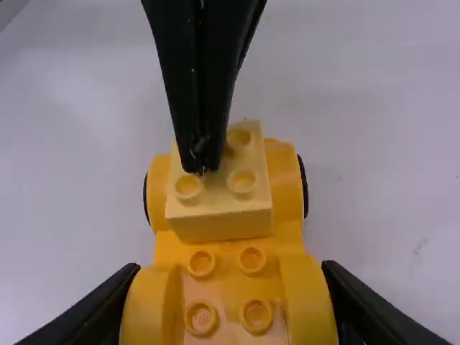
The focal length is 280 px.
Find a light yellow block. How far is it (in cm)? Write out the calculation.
Location: (206, 206)
Opposite edges: (168, 187), (268, 177)
Apparent span = √((268 - 168)² + (187 - 177)²) = 100 px
Physical span ≈ 3.0 cm
Distance from the camera = focal length · physical span / apparent span = 280 · 3.0 / 100 = 8.4 cm
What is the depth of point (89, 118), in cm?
17.9
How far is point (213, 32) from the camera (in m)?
0.06
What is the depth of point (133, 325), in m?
0.07
